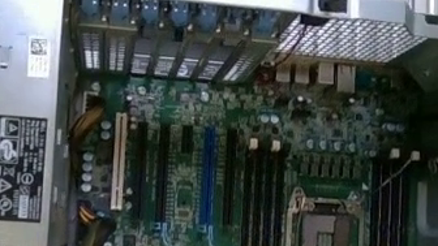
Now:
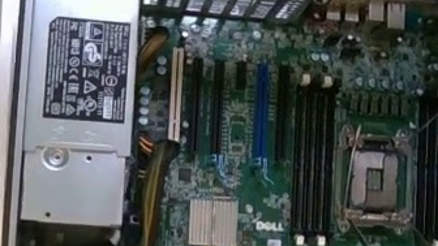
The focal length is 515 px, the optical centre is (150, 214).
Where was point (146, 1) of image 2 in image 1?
[88, 66]
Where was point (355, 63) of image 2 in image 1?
[306, 123]
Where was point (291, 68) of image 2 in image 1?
[240, 130]
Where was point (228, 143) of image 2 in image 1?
[174, 208]
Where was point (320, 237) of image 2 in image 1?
out of view
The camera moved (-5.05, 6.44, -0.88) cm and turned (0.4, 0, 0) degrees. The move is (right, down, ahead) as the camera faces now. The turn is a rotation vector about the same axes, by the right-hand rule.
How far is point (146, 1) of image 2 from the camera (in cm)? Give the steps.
Match in image 1: (88, 66)
Lens distortion: small
Corrected for the turn = (88, 66) rotated by (-0.4, 0, 0) degrees = (88, 70)
Parallax in y = 70 - 1 = 69 px
Pixels from centre = 70 - 214 = -144 px
Depth = (focal length * move down - pixels from centre * move ahead) / parallax = (515 * 6.44 - (-144) * (-0.88)) / 69 = (3316.6 - 126.72) / 69 = 3189.88 / 69 = 46.2 cm
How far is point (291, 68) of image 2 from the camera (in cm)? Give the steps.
Match in image 1: (240, 130)
Lens distortion: small
Corrected for the turn = (240, 130) rotated by (-0.4, 0, 0) degrees = (240, 134)
Parallax in y = 134 - 68 = 66 px
Pixels from centre = 134 - 214 = -80 px
Depth = (focal length * move down - pixels from centre * move ahead) / parallax = (515 * 6.44 - (-80) * (-0.88)) / 66 = (3316.6 - 70.4) / 66 = 3246.2 / 66 = 49.2 cm
